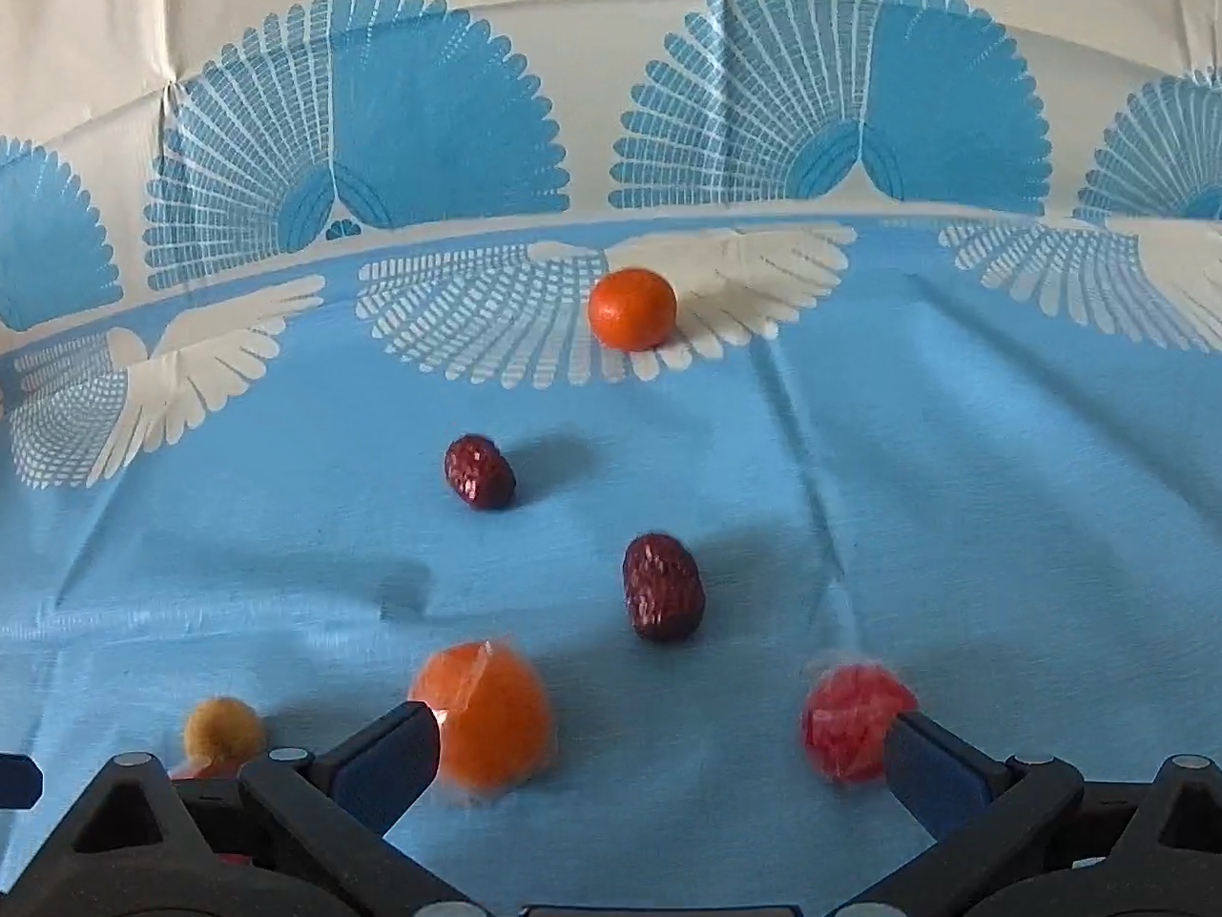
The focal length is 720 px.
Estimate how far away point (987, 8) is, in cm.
29.2
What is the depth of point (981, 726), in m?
0.18
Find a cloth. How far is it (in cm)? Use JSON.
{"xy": [1051, 528], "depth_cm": 21.5}
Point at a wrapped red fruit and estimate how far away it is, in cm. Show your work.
Pixel: (853, 720)
Edge pixels: (824, 775), (880, 666)
Apparent size = sqrt((880 - 824)^2 + (775 - 666)^2) = 123 px
Real size: about 3.0 cm
Depth = focal length * real size / apparent size = 720 * 3.0 / 123 = 17.6 cm
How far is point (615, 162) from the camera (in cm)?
35.4
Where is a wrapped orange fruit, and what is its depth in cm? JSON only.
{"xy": [486, 714], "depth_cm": 16.5}
